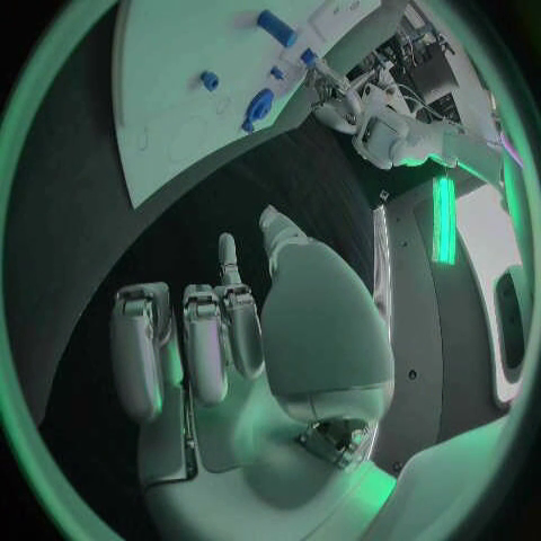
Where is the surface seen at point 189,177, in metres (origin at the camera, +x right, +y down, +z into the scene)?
(-0.166, -0.162, 0.281)

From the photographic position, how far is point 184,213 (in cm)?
28.8

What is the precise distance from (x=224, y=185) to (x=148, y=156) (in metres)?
0.26

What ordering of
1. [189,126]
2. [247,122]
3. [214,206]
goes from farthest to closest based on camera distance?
[214,206] > [247,122] > [189,126]

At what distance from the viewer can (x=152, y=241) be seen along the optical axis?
0.789 ft

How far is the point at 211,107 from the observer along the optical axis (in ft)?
0.47

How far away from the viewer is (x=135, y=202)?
0.483 ft

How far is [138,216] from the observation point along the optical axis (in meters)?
0.20

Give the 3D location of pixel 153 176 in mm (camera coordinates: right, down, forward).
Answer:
(-145, -98, 150)

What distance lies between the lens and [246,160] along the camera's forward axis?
1.371ft

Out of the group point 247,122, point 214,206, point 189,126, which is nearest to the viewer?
point 189,126

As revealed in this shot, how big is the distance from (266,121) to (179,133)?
281mm

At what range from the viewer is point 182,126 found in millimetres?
130

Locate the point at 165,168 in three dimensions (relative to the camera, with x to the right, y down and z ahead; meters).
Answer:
(-0.137, -0.110, 0.160)

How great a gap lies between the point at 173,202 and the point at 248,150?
0.28 meters

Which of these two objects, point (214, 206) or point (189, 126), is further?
point (214, 206)

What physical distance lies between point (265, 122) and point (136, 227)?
1.170 ft

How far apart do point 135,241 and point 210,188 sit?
19.5 cm

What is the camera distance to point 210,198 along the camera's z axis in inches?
13.13

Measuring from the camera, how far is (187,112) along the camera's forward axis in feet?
0.39

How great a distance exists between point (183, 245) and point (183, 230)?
2.5 cm

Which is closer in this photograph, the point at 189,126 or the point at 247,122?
the point at 189,126
